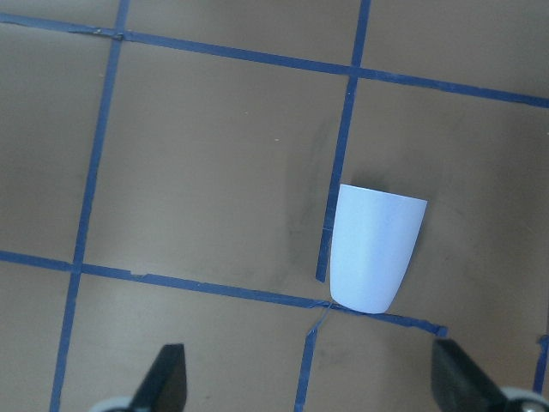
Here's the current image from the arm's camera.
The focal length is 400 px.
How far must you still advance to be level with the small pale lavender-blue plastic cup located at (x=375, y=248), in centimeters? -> 17.8 centimeters
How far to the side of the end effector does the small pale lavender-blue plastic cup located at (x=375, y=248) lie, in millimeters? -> right 70 millimeters
